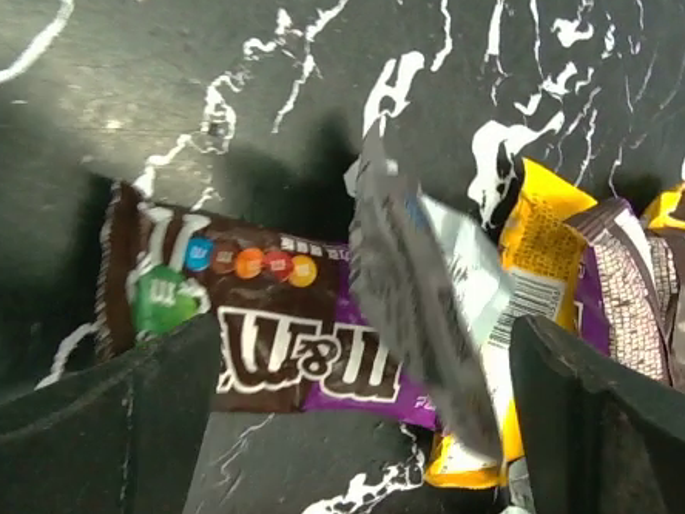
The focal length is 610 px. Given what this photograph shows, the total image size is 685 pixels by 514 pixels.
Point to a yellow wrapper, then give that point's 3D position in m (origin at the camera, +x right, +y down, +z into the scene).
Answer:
(553,252), at (0.077, -0.002, 0.216)

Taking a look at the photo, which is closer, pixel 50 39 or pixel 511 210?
pixel 50 39

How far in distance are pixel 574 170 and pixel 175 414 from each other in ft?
0.634

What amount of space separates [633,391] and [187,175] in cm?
12.5

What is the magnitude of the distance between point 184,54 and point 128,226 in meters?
0.048

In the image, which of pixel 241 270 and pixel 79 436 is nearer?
pixel 79 436

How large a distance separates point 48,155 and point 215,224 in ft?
0.138

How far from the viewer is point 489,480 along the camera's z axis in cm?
21.9

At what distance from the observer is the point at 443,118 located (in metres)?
0.207

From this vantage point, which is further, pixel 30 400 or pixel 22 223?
pixel 22 223

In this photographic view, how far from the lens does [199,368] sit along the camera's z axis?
134 mm

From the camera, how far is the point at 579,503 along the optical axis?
96 millimetres

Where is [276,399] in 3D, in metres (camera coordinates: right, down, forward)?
(-0.018, 0.041, 0.176)

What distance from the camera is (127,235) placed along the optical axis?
0.492ft

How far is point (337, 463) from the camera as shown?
0.701 ft

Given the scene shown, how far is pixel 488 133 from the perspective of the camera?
21.9 centimetres

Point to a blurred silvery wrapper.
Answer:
(421, 283)

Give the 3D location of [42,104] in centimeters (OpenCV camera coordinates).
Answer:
(-7.1, -3.6, 14.9)

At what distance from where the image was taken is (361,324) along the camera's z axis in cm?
18.4
